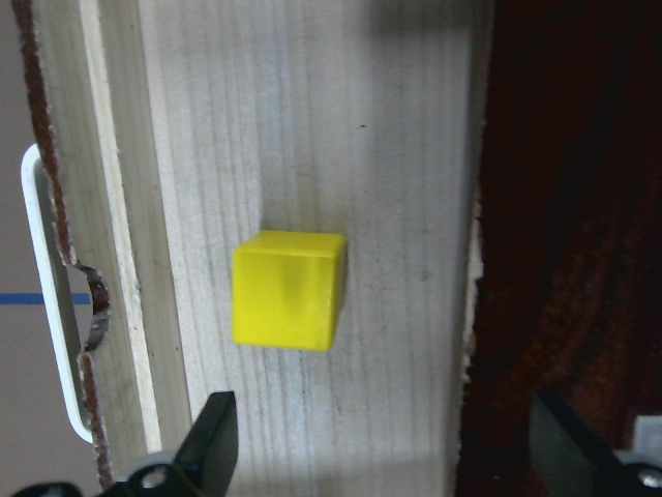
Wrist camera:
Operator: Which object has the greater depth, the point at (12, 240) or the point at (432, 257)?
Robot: the point at (12, 240)
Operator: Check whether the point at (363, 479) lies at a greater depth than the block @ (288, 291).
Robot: yes
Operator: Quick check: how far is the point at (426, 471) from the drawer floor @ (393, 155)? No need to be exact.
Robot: approx. 15cm
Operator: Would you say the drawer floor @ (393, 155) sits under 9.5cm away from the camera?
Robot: no
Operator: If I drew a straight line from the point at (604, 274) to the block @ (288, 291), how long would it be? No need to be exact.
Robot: approx. 12cm
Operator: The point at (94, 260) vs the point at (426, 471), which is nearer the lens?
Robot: the point at (94, 260)
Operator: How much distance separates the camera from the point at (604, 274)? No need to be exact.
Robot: approx. 18cm
